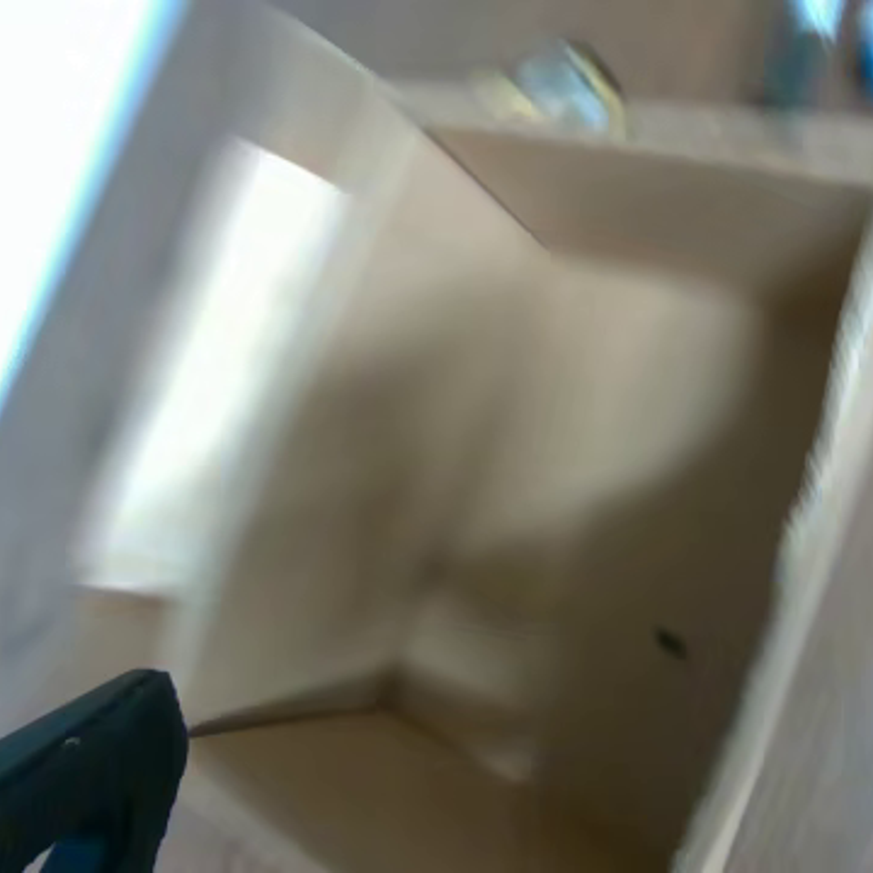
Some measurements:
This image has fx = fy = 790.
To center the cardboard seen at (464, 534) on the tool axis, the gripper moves 2.6 cm left and 8.8 cm down.
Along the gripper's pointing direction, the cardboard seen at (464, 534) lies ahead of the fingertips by 17.5 cm.
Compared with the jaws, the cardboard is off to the left.
